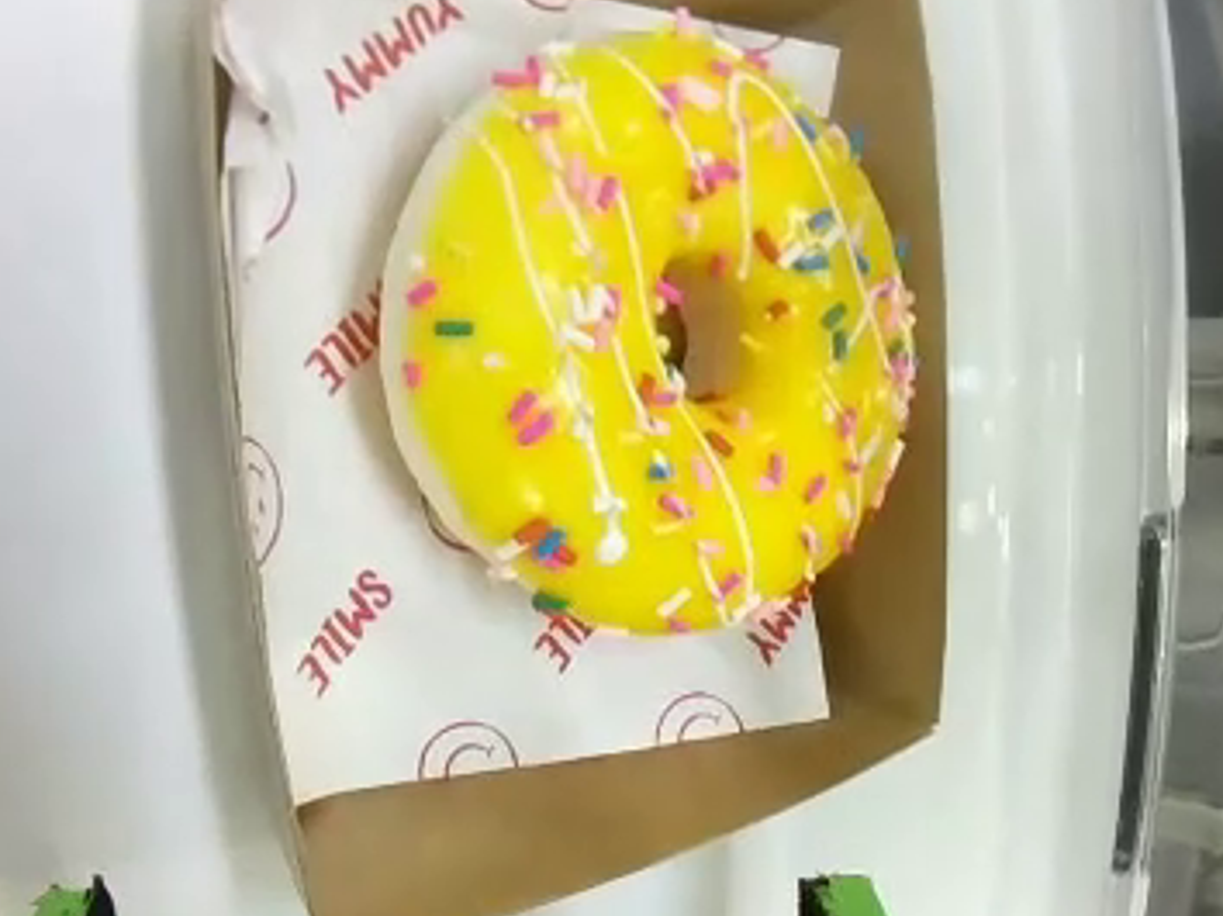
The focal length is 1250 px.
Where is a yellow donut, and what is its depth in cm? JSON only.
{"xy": [633, 181], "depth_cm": 17.0}
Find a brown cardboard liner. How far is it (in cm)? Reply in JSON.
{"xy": [405, 862], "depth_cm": 17.6}
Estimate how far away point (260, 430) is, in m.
0.176
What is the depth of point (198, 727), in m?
0.180
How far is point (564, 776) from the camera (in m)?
0.202
